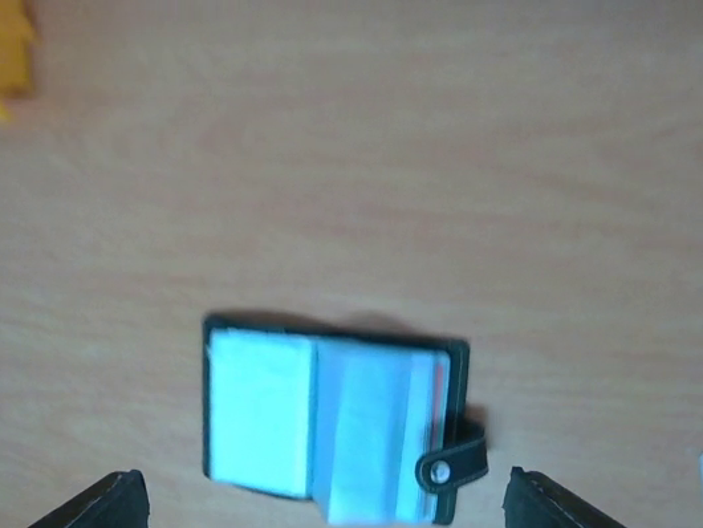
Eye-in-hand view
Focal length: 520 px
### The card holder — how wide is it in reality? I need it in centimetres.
10.4

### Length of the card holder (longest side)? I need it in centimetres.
16.1

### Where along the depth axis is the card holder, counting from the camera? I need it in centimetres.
28.0

